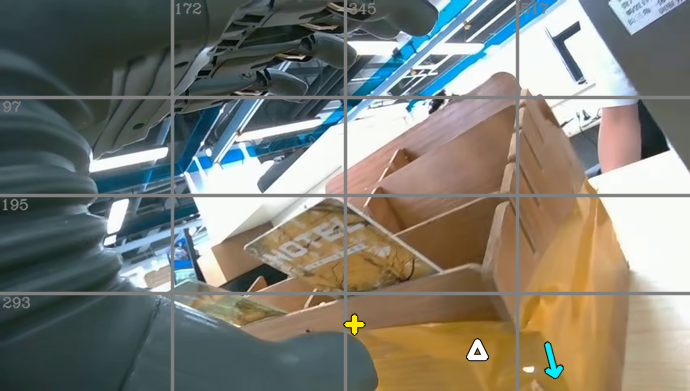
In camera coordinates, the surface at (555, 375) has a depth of ninety-six millimetres.
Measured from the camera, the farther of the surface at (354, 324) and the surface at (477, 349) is the surface at (354, 324).
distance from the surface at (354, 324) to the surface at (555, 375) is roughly seventy-two millimetres
